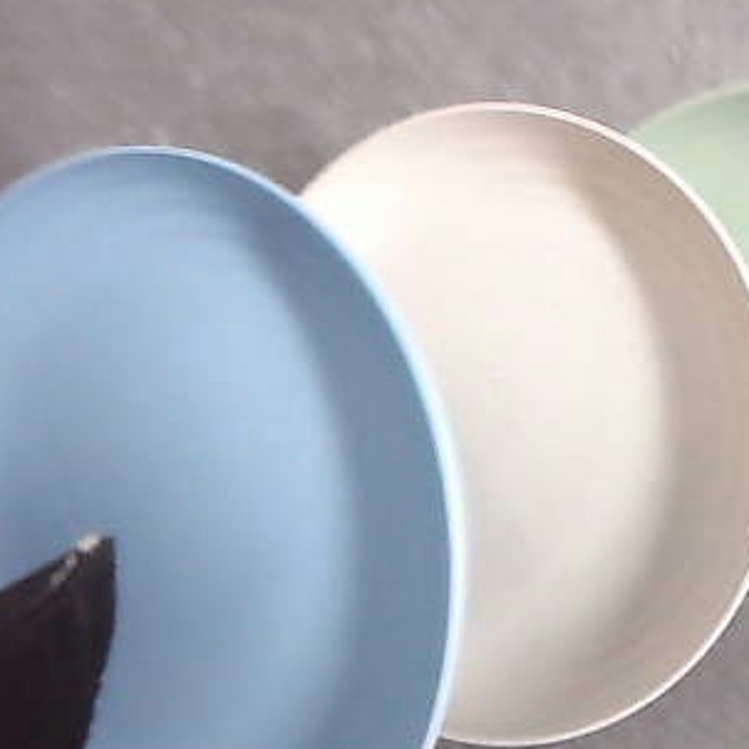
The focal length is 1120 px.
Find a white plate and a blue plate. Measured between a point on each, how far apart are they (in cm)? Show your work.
White plate: at (581, 306), depth: about 36.6 cm
Blue plate: at (140, 355), depth: about 31.8 cm
Difference across the image: about 13.1 cm
Depth difference = 36.6 - 31.8 = 4.8 cm
Total distance = sqrt(difference across the image^2 + depth difference^2) = sqrt(13.1^2 + 4.8^2) = 14.0 cm
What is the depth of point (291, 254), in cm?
28.6
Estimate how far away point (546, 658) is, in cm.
35.5
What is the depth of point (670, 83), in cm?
72.2
